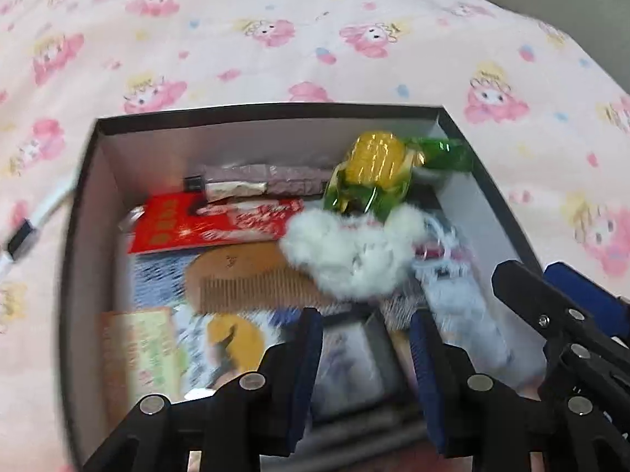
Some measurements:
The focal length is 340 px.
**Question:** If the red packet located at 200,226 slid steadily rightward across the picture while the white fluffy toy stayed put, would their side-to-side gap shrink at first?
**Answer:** Yes.

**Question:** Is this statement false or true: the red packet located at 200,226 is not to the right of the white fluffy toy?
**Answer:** True.

